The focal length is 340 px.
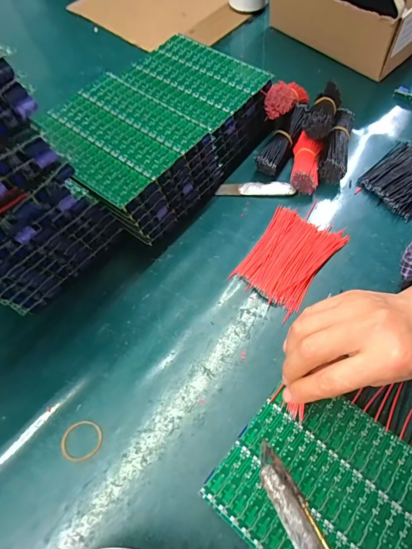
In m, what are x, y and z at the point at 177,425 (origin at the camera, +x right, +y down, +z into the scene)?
(-0.022, 0.127, 0.284)

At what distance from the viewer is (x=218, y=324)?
323 mm

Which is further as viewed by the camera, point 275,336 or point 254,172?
point 254,172

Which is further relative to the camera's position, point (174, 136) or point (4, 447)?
point (174, 136)

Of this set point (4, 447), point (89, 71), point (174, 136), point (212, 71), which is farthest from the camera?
point (89, 71)

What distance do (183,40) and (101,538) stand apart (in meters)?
0.519

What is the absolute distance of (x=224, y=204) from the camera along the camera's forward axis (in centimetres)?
39.2

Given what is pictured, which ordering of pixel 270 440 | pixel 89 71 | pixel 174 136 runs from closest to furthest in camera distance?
pixel 270 440
pixel 174 136
pixel 89 71

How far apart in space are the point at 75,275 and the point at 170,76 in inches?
9.97

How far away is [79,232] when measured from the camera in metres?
0.335

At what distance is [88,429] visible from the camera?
0.291m

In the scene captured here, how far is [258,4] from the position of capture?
21.54 inches

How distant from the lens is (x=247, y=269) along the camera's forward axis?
33.9 cm

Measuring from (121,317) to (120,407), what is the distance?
0.083m

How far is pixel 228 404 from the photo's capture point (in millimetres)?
286

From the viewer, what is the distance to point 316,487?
9.35 inches

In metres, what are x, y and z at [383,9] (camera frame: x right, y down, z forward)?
(0.216, -0.320, 0.385)

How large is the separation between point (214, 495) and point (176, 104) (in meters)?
0.378

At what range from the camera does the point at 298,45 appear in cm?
52.0

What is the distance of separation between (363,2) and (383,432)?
19.20 inches

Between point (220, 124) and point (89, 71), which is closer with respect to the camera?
point (220, 124)

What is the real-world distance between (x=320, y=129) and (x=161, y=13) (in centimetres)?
41.2

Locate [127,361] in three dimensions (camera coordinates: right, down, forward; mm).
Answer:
(-68, 80, 315)
